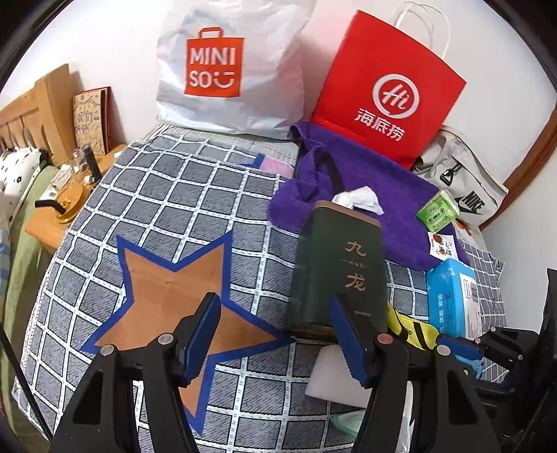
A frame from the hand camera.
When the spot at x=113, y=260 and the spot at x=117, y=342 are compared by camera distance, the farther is the spot at x=113, y=260.
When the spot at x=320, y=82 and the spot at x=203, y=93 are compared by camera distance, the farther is the spot at x=320, y=82.
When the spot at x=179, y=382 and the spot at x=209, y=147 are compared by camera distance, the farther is the spot at x=209, y=147.
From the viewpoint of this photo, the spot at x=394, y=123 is 29.4 centimetres away.
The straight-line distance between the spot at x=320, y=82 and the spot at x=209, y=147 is 26.3 centimetres.
